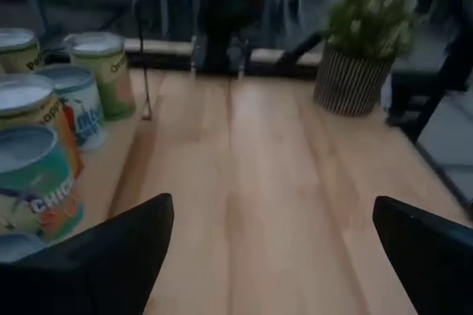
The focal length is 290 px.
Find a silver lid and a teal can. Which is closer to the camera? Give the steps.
Silver lid: pixel (10, 93), depth ≈ 24.3 cm
Teal can: pixel (21, 176), depth ≈ 20.4 cm
Compare the depths: 20.4 < 24.3
Closer: teal can
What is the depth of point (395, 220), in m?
0.095
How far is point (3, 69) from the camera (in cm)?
31.8
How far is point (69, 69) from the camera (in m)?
0.314
